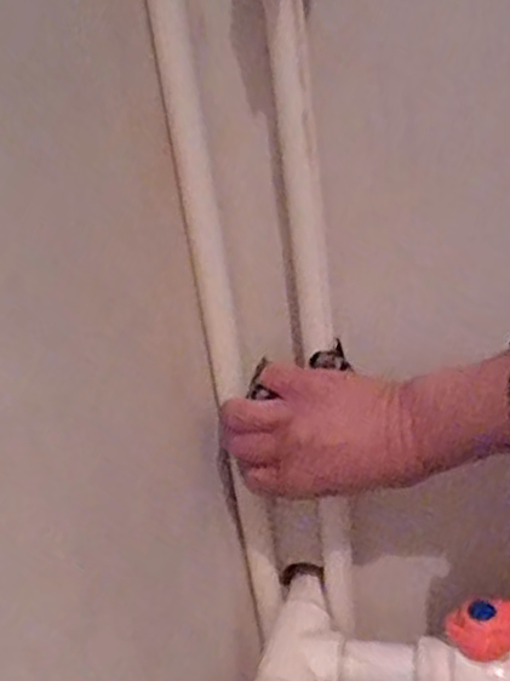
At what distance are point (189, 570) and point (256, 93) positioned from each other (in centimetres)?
32.2

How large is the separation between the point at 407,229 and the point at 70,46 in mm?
235

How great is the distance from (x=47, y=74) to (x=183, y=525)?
307 mm

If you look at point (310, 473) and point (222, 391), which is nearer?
point (310, 473)

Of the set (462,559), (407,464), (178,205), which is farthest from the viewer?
(462,559)

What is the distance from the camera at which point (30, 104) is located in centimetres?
47.4

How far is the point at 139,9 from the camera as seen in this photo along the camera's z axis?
0.450m

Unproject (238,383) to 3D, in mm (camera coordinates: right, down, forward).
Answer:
(-11, 28, 549)

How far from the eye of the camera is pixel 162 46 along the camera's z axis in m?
0.461

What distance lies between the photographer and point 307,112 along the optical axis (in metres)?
0.456

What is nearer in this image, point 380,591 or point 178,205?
point 178,205

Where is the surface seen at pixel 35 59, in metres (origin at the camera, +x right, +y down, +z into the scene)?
(-0.123, -0.158, 0.463)

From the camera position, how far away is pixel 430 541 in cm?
60.2

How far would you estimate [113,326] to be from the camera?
0.531 meters

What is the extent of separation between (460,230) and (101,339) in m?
0.240

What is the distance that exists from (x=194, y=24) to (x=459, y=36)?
0.495 ft

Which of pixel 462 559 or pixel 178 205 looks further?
pixel 462 559

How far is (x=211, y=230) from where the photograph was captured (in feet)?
1.682

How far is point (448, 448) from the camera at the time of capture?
0.442 metres

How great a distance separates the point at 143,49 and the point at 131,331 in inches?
6.88

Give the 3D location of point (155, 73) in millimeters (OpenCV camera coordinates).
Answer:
(-56, -152, 467)

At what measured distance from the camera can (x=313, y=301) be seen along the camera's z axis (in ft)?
1.663

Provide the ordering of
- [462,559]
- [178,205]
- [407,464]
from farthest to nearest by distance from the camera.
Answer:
1. [462,559]
2. [178,205]
3. [407,464]
